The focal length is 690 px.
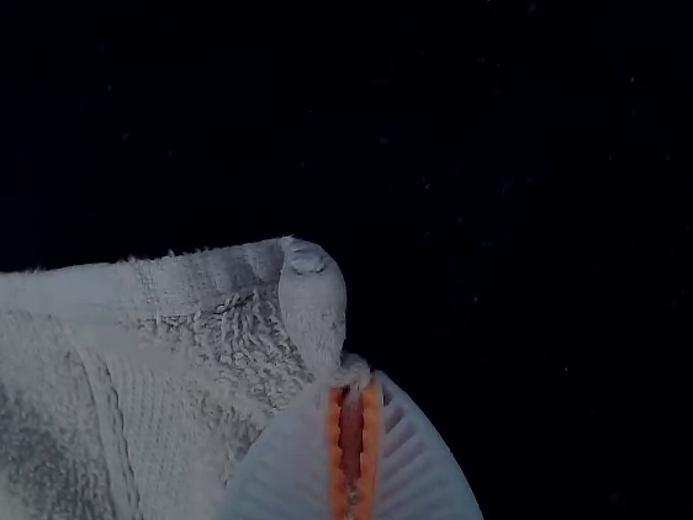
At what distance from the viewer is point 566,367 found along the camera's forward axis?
10.3 cm

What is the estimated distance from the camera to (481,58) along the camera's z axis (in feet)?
0.35

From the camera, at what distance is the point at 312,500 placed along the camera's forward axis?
107mm

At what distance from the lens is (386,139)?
0.372 ft
